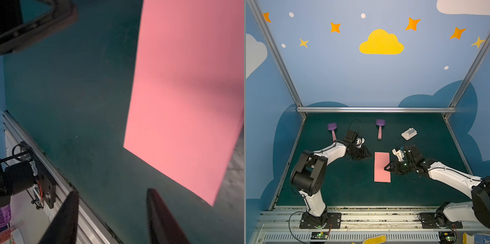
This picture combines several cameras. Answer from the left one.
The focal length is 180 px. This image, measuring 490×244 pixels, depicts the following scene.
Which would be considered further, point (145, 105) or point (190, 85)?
point (145, 105)

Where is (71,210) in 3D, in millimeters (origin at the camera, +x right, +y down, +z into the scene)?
(-23, 36, 82)

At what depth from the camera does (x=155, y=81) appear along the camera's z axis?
0.170m

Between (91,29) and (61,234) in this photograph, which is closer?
(61,234)

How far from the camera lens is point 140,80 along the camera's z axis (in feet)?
0.595

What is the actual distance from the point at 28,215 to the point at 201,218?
56.6 centimetres

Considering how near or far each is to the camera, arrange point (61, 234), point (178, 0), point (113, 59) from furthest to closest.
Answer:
point (113, 59), point (178, 0), point (61, 234)

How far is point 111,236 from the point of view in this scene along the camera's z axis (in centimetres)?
27.7

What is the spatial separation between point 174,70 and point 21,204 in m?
0.682

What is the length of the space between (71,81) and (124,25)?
12.9cm

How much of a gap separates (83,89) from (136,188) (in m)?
0.142

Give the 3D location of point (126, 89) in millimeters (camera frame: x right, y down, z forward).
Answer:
(5, -36, 197)

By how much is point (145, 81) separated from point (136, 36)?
0.043 m

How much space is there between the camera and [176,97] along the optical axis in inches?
6.31

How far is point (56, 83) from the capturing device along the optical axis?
12.06 inches

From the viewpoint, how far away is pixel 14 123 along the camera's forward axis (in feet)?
1.775

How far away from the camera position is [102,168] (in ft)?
0.848

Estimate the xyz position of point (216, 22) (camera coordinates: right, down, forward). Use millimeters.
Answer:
(68, -68, 127)

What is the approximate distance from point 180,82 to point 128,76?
0.058m

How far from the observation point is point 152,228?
0.090 m

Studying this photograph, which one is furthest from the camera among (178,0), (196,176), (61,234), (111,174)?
(111,174)

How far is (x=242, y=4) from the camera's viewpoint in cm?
11.5
